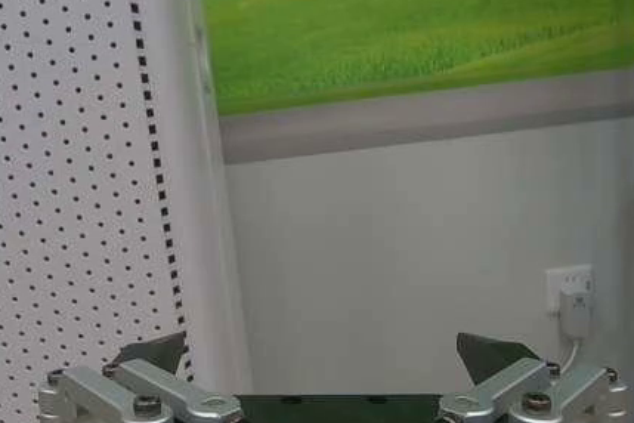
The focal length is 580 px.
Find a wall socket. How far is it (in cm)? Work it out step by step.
Pixel: (571, 280)
Edges: (547, 291), (593, 287)
Size in pixels = √((593 − 547)² + (291 − 287)²) = 46 px
Physical size ≈ 8.1 cm
Distance = focal length × physical size / size in pixels = 580 × 8.1 / 46 = 102.1 cm
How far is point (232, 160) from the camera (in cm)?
102.3
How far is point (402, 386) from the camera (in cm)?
110.2
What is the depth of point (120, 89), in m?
0.475
